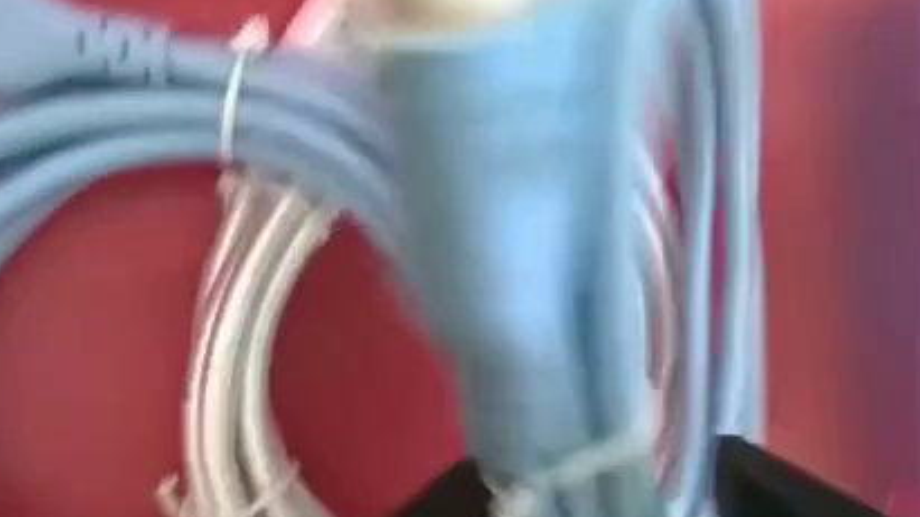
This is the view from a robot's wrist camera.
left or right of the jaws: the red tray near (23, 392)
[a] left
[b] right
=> [a]
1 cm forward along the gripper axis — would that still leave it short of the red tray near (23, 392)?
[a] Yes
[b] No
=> [a]
